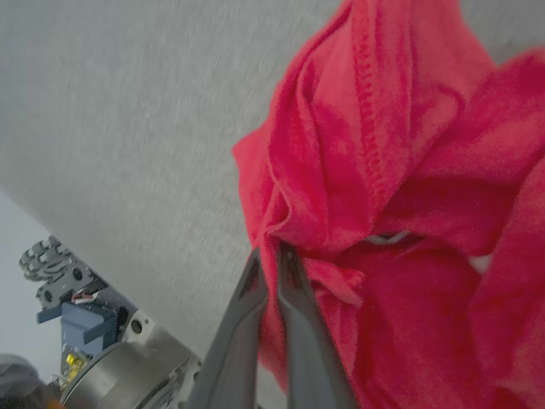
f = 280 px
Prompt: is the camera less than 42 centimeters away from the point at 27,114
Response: Yes

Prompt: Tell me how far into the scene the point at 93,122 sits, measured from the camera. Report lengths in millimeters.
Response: About 183 millimeters

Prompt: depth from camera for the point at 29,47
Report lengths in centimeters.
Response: About 19.5 centimeters

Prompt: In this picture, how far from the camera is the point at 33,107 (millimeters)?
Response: About 206 millimeters

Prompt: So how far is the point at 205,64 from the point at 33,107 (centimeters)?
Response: About 15.7 centimeters

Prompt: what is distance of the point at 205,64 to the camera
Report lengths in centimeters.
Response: About 14.9 centimeters

